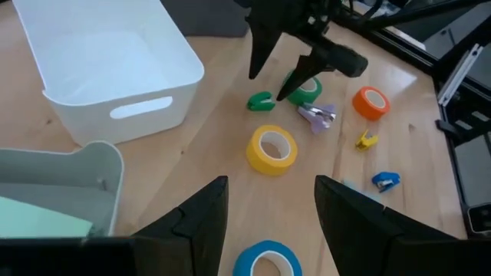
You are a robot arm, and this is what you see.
**Question:** Work out how far the gripper fingertips are from the blue tape @ (x=266, y=259).
A: 0.337 m
B: 0.652 m
C: 0.174 m
D: 0.090 m
**Answer:** C

